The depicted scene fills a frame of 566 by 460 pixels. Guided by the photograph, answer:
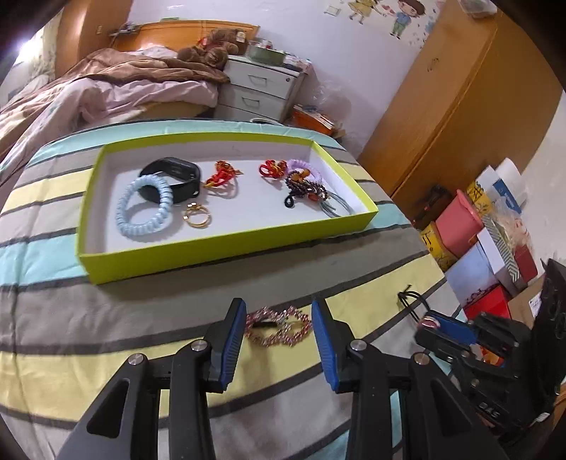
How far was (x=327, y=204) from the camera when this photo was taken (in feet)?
0.82

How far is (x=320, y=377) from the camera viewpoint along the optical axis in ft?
0.42

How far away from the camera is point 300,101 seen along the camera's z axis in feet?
4.08

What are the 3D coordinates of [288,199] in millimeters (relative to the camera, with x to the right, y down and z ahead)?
(8, -51, 228)

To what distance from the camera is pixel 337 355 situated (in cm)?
7.4

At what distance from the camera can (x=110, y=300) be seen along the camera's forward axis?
0.11m

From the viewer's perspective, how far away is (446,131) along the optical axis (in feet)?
1.88

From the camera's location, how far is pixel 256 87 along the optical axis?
2.966 feet

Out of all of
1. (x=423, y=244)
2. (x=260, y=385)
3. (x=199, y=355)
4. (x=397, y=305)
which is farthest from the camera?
(x=423, y=244)

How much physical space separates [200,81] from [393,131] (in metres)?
1.06

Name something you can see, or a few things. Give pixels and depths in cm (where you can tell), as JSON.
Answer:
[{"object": "light-blue spiral hair tie", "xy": [143, 209]}, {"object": "wooden wardrobe", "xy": [456, 103]}, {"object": "lime-green tray", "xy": [226, 247], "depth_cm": 15.0}, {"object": "gold ring", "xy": [197, 217]}, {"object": "pink beaded hair clip", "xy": [277, 327], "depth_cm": 14.3}, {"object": "black band", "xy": [176, 173]}]

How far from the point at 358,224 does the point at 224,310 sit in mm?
163

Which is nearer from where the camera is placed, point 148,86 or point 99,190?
point 99,190

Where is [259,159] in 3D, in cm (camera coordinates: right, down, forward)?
(-2.7, -11.4, 26.3)

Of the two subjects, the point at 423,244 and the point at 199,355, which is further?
the point at 423,244

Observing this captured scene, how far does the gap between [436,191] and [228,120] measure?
880mm

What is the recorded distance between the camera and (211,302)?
13.9 centimetres
